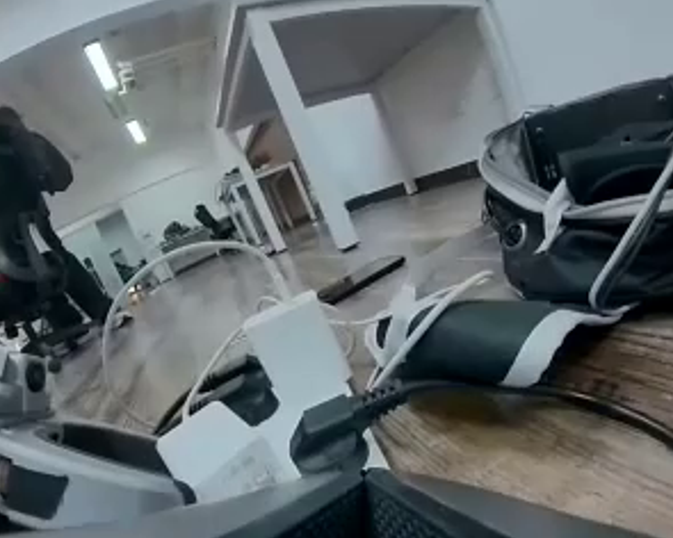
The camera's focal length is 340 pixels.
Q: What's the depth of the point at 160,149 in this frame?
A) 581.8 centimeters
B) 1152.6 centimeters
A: A
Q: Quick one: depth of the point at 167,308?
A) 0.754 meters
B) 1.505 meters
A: B
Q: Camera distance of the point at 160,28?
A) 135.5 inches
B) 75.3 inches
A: A
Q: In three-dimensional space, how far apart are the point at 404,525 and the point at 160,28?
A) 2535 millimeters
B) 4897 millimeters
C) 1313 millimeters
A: B
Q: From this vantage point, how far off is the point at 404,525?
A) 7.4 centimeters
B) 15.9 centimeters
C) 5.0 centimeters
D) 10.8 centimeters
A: A
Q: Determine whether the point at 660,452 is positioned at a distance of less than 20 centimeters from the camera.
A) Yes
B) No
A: A
